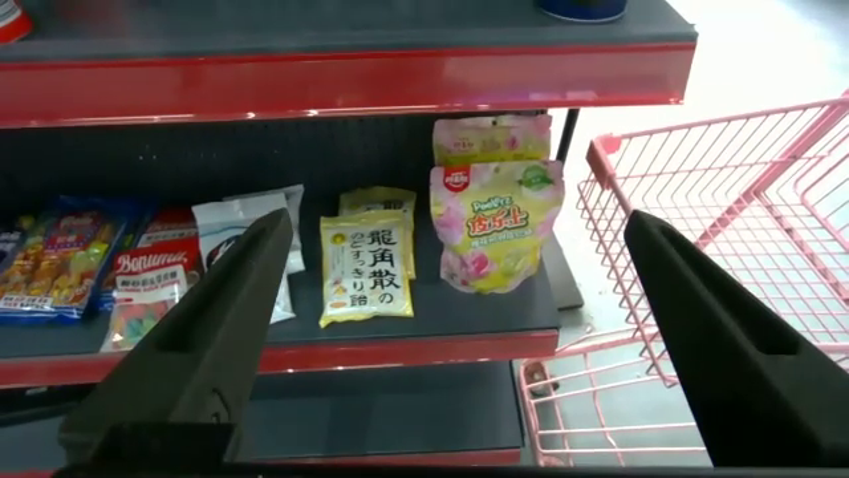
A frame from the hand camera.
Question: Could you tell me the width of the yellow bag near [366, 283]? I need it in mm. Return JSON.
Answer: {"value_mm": 121}

